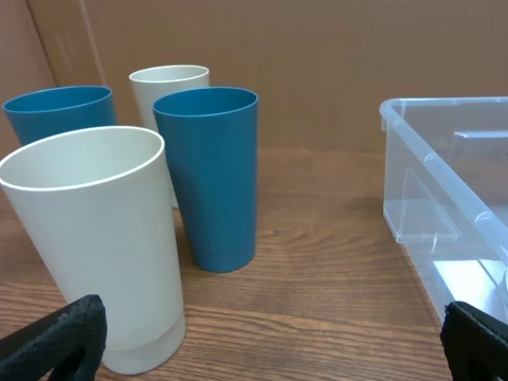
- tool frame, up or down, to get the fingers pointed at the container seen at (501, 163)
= down
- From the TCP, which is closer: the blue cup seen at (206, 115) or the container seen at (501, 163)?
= blue cup
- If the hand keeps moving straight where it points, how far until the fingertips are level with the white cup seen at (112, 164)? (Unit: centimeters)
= 15.8
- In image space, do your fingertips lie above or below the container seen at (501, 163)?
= below
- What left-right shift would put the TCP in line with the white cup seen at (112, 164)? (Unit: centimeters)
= 11.8 left
